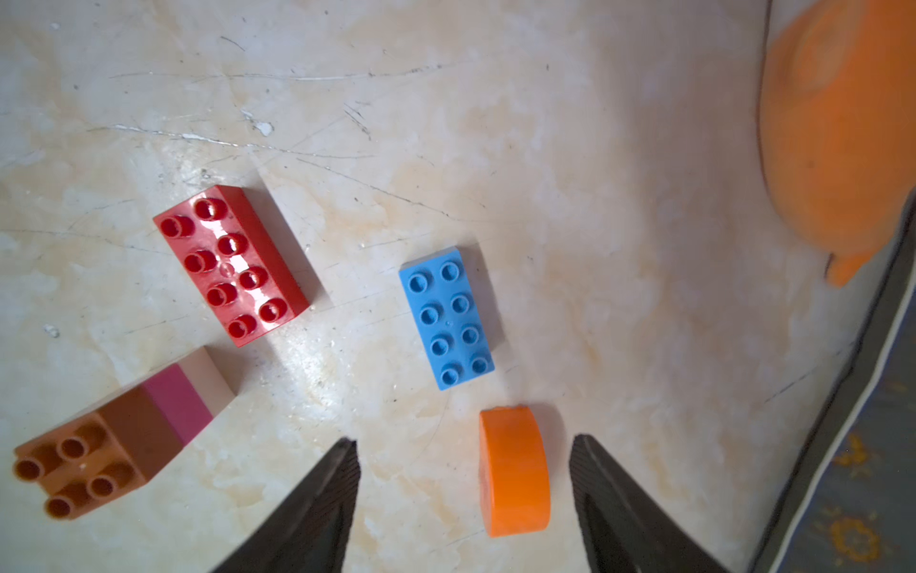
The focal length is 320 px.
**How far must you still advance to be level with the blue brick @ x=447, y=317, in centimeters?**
7.7 centimetres

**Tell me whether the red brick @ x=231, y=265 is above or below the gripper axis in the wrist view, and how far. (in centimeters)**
up by 2.8 centimetres

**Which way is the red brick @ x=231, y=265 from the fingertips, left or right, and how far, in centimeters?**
left by 10.7 centimetres

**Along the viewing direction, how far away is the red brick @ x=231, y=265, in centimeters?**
14.7 centimetres

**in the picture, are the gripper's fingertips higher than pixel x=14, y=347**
no

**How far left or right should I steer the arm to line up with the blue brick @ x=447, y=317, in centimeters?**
left by 0.8 centimetres

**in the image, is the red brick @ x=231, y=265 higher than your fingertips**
yes

